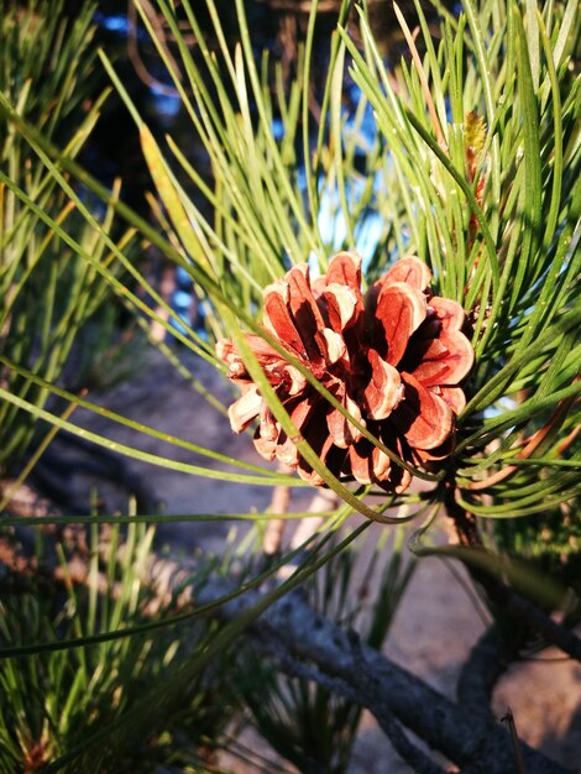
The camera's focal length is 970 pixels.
From the image, the width of the open pine cone at (357, 369) is estimated at 5.8 centimetres.
The distance between the camera and the open pine cone at (357, 369) comes out to 25.0 centimetres.
